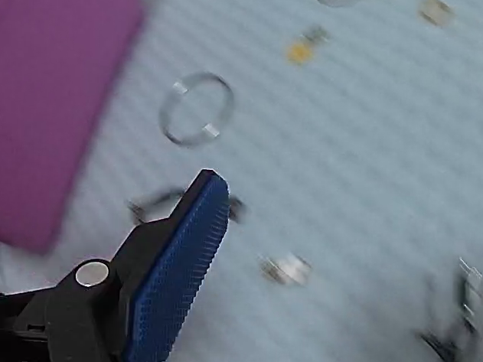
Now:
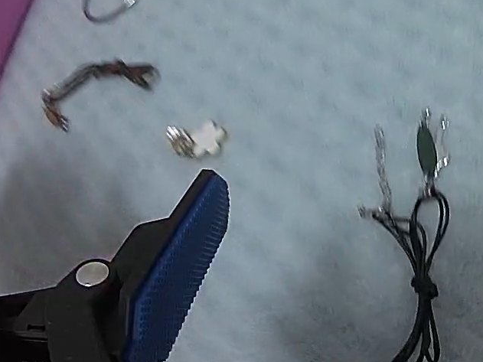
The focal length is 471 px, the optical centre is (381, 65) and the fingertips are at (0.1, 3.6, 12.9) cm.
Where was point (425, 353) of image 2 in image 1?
out of view
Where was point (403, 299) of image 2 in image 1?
out of view
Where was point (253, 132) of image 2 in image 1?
[330, 268]
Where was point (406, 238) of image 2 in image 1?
[443, 352]
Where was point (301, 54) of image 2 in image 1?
[368, 208]
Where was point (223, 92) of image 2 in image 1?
[304, 232]
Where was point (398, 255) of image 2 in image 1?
out of view
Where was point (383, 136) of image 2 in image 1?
[432, 281]
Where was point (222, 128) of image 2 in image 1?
[305, 263]
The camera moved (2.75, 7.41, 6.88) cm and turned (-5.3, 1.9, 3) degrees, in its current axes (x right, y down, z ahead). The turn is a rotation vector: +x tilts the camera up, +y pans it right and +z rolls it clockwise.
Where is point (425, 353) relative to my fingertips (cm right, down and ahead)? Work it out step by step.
Same point in image 1: out of view, so can't triangulate
Depth ≈ 16.5 cm
Right of the camera ≈ 1.8 cm
Down from the camera ≈ 11.7 cm
From the fingertips = (right, down, depth) - fingertips = (1.8, 11.7, 16.5) - (0.1, 3.6, 12.9) = (1.7, 8.1, 3.6) cm
Would the fingertips close on that exact spot? no
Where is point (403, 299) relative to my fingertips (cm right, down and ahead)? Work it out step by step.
Same point in image 1: out of view, so can't triangulate
Depth ≈ 17.9 cm
Right of the camera ≈ 0.9 cm
Down from the camera ≈ 9.8 cm
From the fingertips = (right, down, depth) - fingertips = (0.9, 9.8, 17.9) - (0.1, 3.6, 12.9) = (0.8, 6.2, 5.0) cm
Would the fingertips close on that exact spot? no
